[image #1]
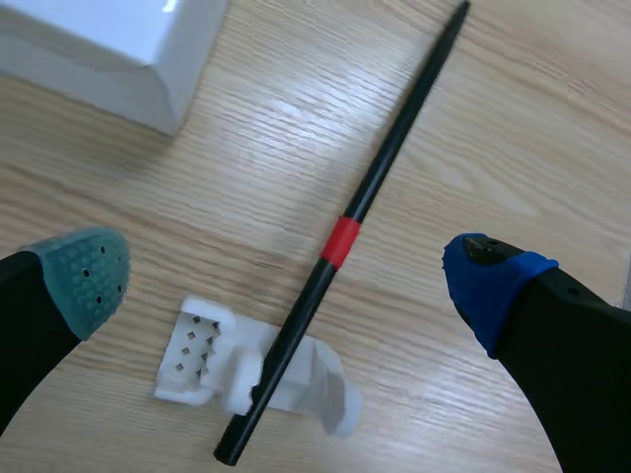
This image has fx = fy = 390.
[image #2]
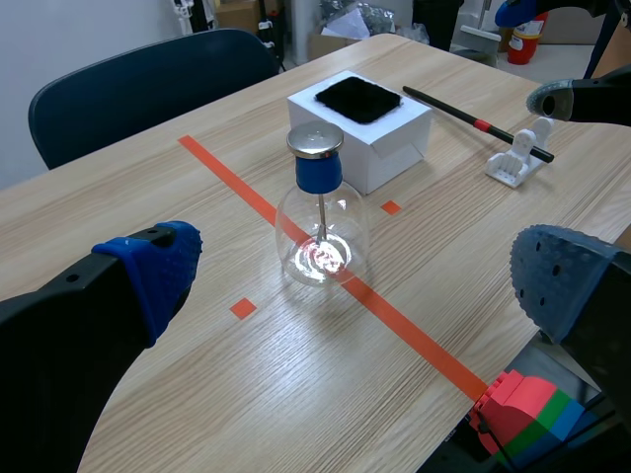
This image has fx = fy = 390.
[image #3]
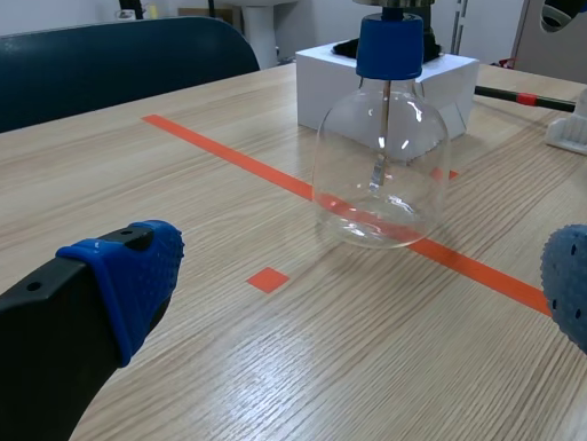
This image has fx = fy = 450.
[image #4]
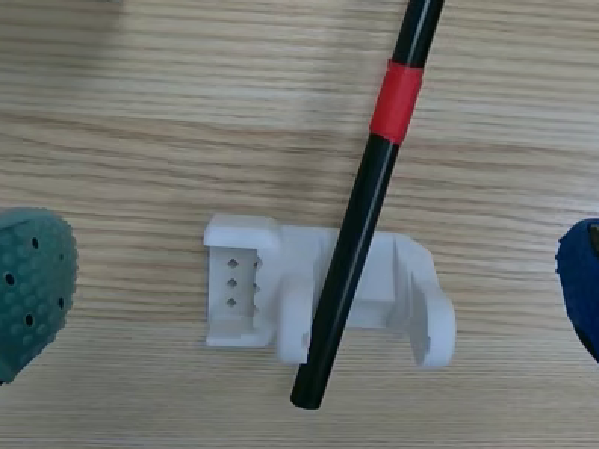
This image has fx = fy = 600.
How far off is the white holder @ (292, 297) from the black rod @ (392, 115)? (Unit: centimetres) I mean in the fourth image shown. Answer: I get 6.9 cm.
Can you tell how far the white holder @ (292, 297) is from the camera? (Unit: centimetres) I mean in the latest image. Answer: I'd say 19.2 cm.
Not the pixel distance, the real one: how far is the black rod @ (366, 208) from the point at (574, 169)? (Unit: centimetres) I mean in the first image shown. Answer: Best guess: 18.0 cm.
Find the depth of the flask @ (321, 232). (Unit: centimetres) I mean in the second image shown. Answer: About 35.2 cm from the camera.
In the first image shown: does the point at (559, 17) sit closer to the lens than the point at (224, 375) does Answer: No
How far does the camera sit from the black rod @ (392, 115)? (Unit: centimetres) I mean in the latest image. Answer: It's roughly 19.8 cm from the lens.
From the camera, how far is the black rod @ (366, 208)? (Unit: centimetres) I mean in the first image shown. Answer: Roughly 20.6 cm from the viewpoint.
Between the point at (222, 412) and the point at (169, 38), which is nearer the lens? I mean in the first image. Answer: Closer: the point at (169, 38)
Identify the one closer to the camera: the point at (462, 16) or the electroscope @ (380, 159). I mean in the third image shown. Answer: Closer: the electroscope @ (380, 159)
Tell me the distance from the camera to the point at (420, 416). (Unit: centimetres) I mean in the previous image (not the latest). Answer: Depth: 19.9 cm.
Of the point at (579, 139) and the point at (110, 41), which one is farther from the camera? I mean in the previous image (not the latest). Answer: That's the point at (110, 41).
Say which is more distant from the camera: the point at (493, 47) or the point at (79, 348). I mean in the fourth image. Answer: The farther one is the point at (79, 348).
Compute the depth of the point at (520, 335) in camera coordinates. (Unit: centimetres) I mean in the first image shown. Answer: The depth is 8.7 cm.
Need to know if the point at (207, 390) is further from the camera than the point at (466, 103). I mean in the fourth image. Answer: Yes
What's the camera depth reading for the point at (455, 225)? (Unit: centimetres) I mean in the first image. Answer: Maybe 24.8 cm.
